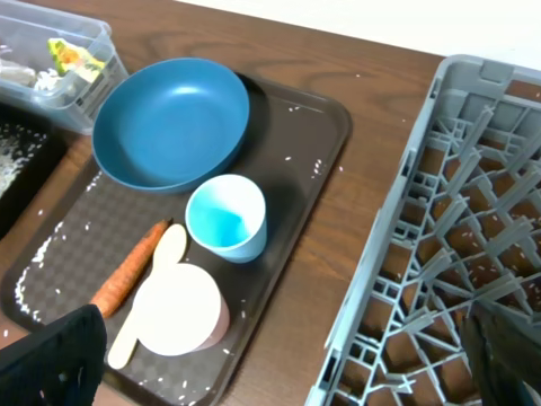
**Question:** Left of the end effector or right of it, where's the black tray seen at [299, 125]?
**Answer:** Right.

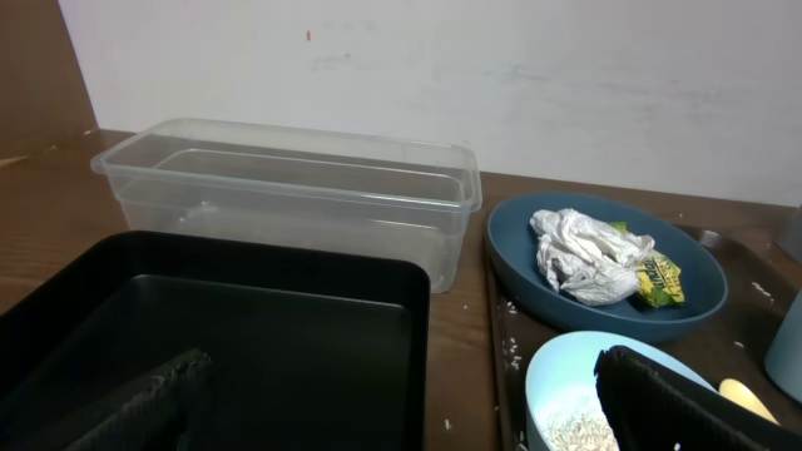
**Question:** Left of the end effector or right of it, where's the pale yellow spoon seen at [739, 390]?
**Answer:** Right.

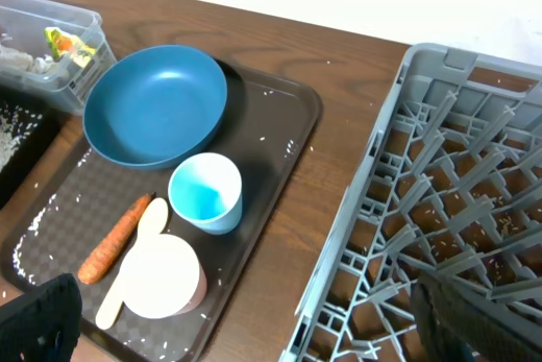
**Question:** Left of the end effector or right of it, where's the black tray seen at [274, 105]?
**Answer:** Right.

